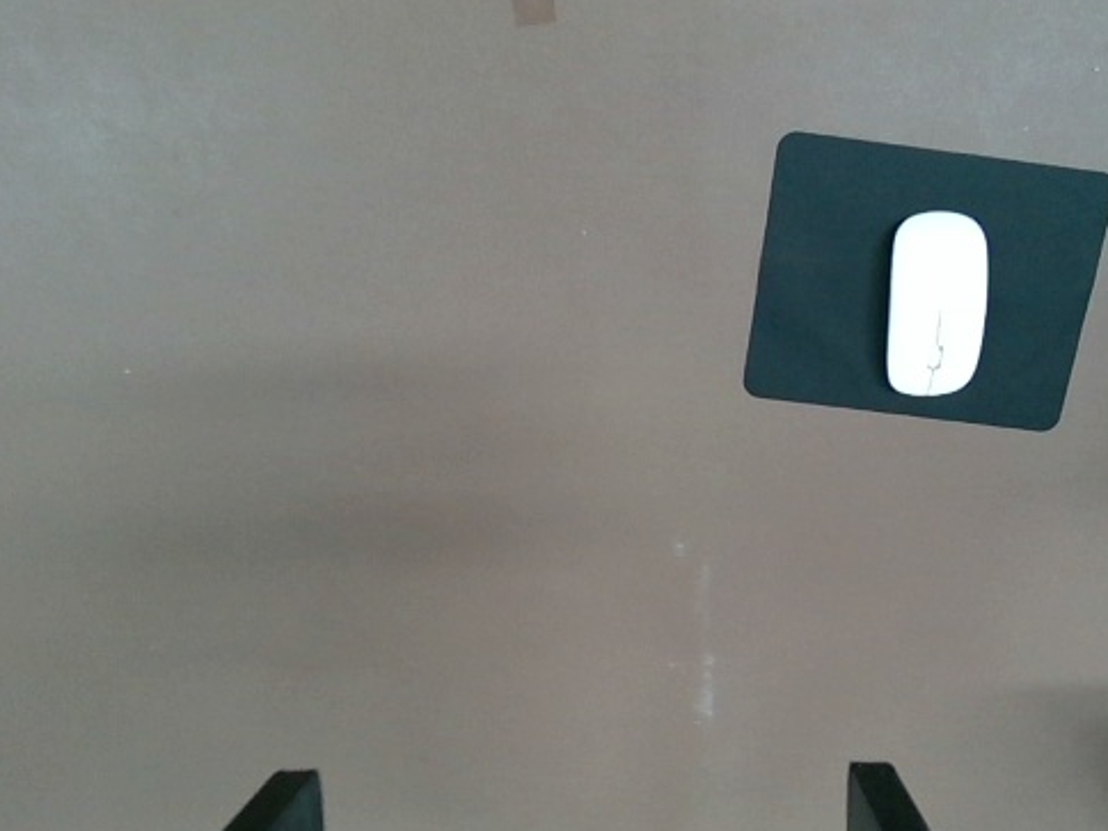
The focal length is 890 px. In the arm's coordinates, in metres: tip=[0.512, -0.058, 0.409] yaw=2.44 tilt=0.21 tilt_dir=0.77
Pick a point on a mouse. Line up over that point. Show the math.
Mouse: pixel (942, 252)
Spot straight below the gripper: (642, 354)
Error right in the image ≈ 0.180 m
Error up in the image ≈ 0.062 m
Image right, in the arm's axes = (cos(yaw), sin(yaw)) = (cos(2.44), sin(2.44)) = (-0.764, 0.645)
Image up, in the arm's axes = (-sin(yaw), cos(yaw)) = (-0.645, -0.764)
Move = error right × image right + error up × image up = 0.180 × (-0.764, 0.645) + 0.062 × (-0.645, -0.764) = (-0.178, 0.069) m
Target = tip + move = (0.512, -0.058) + (-0.178, 0.069) = (0.334, 0.011) m
Length of the move = √((-0.178)² + 0.069²) = 0.191 m
Already lined up (within 0.02 m)? 0.191 ≥ 0.02, so no
